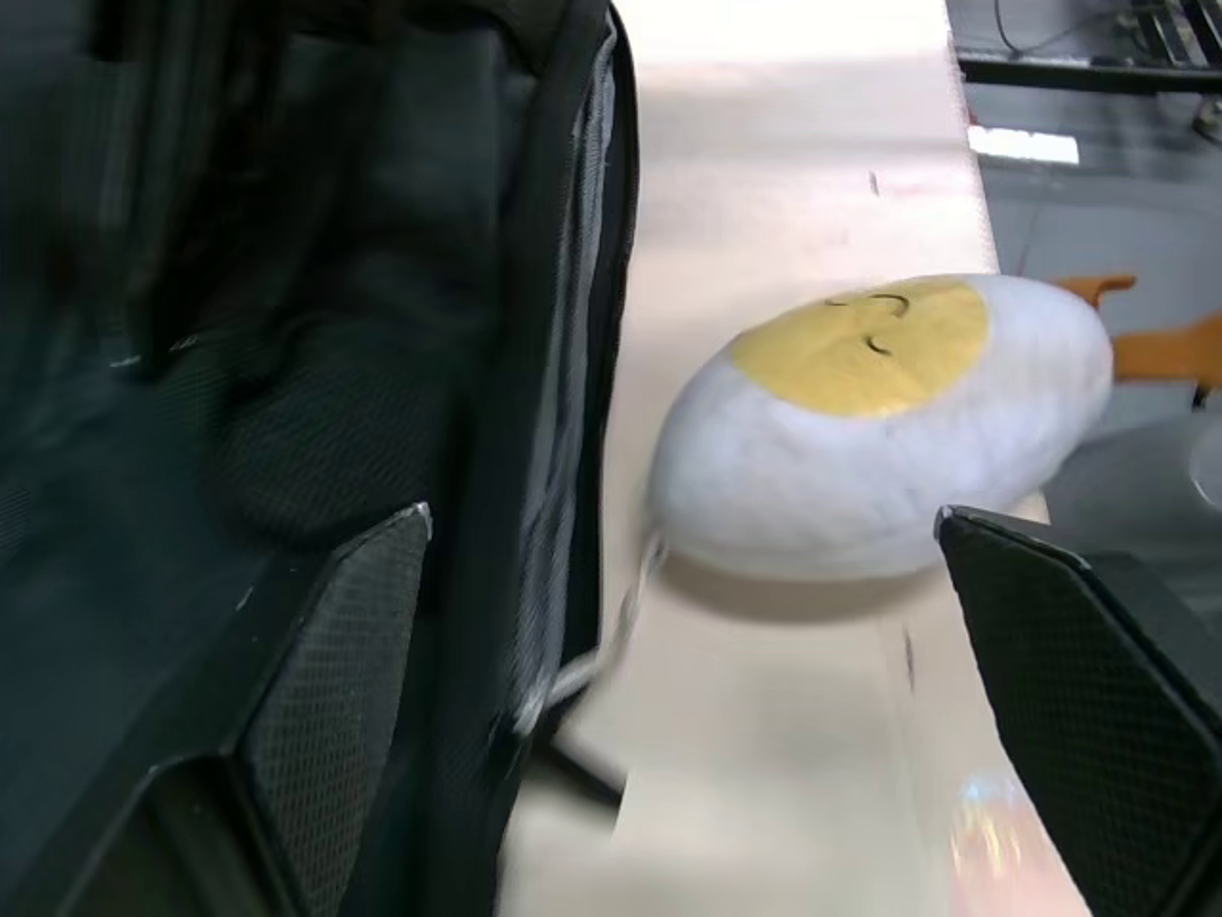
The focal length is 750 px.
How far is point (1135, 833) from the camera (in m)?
0.064
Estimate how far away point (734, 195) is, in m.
0.232
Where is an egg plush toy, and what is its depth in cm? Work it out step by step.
Location: (881, 405)
Edges: (665, 427), (1087, 427)
Size in pixels = 1087 - 665 = 422 px
Real size ~ 8.3 cm
Depth = focal length * real size / size in pixels = 750 * 8.3 / 422 = 14.8 cm
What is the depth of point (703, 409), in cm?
14.7
